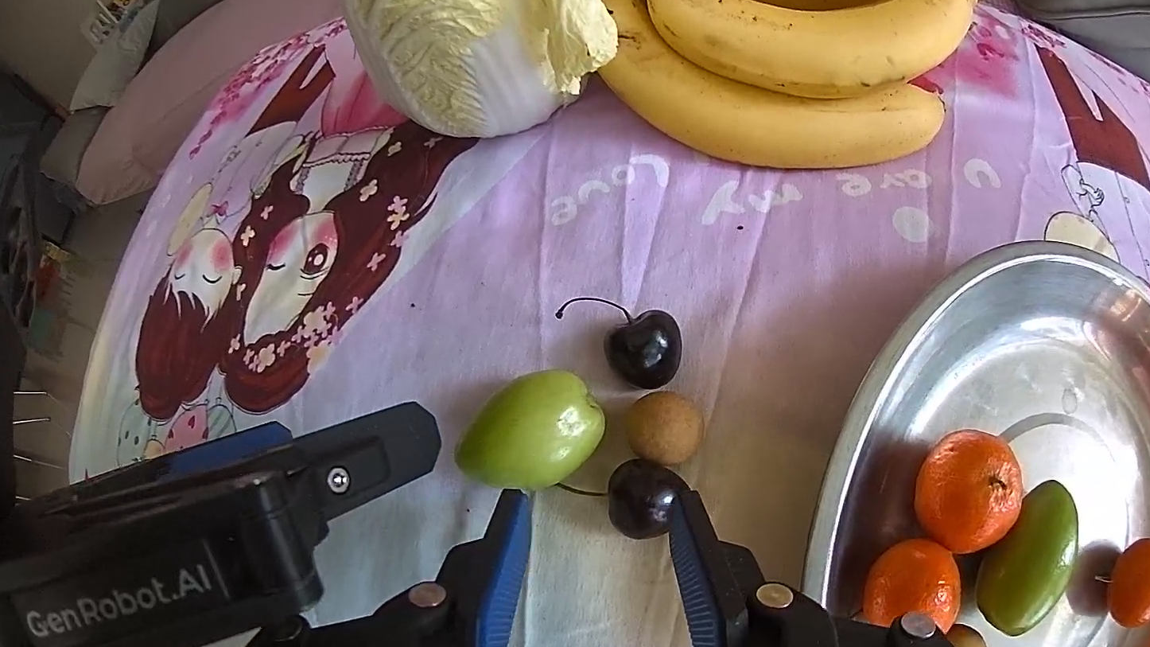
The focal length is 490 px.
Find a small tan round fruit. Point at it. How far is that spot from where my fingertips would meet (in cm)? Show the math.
Where the fingertips would meet: at (598, 508), depth ≈ 12.9 cm
Small tan round fruit: at (665, 430), depth ≈ 15.9 cm
Forward = object depth − fingertip depth = 15.9 − 12.9 = 3.0 cm
Right of the fingertips ≈ 2.2 cm
Down from the fingertips ≈ -1.8 cm
Total distance = √(forward² + right² + down²) = √(3.0² + 2.2² + (-1.8)²) = 4.1 cm
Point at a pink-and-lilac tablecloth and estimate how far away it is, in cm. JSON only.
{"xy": [744, 258], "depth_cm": 18.4}
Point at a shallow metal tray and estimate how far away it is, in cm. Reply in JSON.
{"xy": [1007, 322], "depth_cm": 14.2}
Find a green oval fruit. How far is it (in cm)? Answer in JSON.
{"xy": [531, 438], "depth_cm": 15.8}
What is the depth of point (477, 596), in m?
0.080
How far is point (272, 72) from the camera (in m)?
0.344
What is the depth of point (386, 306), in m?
0.220
